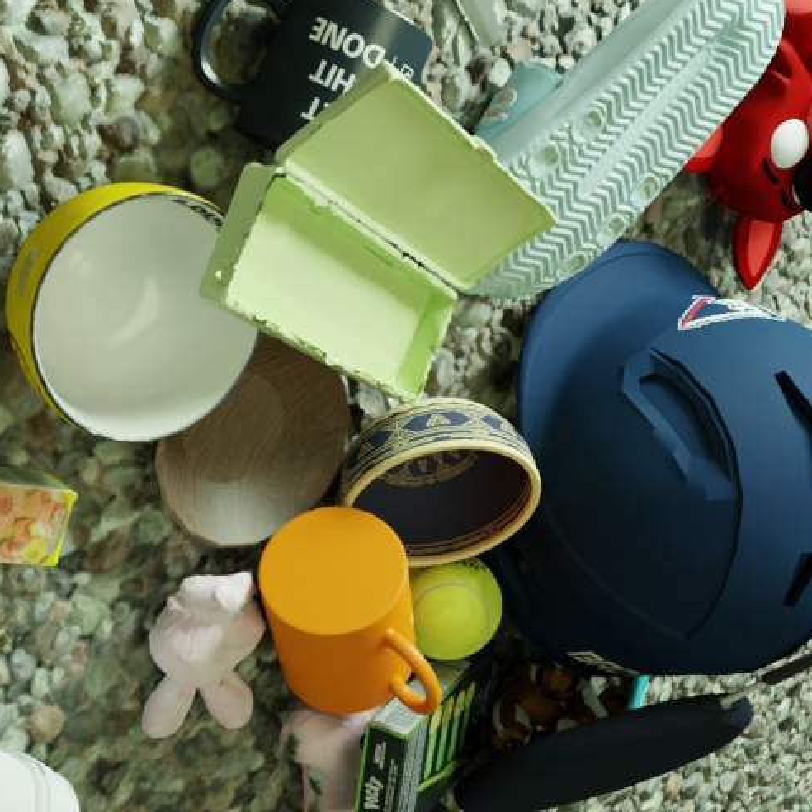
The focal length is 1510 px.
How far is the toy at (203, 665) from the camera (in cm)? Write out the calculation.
Endpoints: (225, 574), (226, 729)
Actual span ≈ 8.3 cm
Span in the image = √((226 - 225)² + (729 - 574)²) = 155 px
Distance = focal length × actual span / span in the image = 1510 × 8.3 / 155 = 80.9 cm
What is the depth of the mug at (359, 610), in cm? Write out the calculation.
Endpoints: (316, 508), (365, 711)
Actual span ≈ 11.2 cm
Span in the image = √((365 - 316)² + (711 - 508)²) = 209 px
Distance = focal length × actual span / span in the image = 1510 × 11.2 / 209 = 80.9 cm
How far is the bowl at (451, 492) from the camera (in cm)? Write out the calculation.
Endpoints: (337, 482), (541, 482)
Actual span ≈ 11.5 cm
Span in the image = 541 - 337 = 204 px
Distance = focal length × actual span / span in the image = 1510 × 11.5 / 204 = 85.1 cm
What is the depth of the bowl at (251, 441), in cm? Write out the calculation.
Endpoints: (337, 371), (183, 529)
Actual span ≈ 11.5 cm
Span in the image = √((337 - 183)² + (529 - 371)²) = 221 px
Distance = focal length × actual span / span in the image = 1510 × 11.5 / 221 = 78.6 cm
